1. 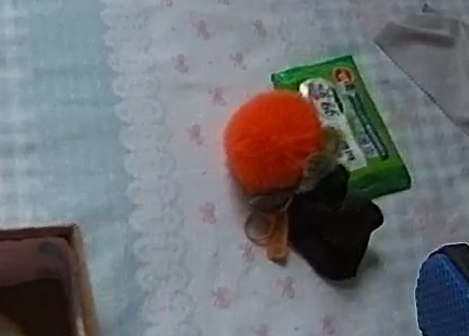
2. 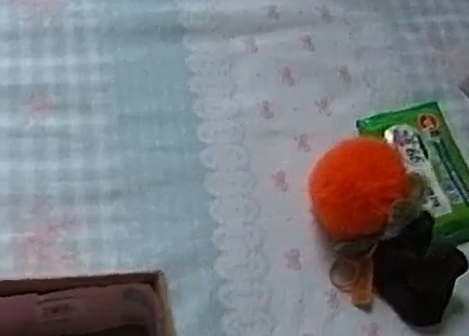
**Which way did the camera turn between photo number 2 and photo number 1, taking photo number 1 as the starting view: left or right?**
Left

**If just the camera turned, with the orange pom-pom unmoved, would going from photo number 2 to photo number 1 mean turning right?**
Yes

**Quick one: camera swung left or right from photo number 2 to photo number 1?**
Right

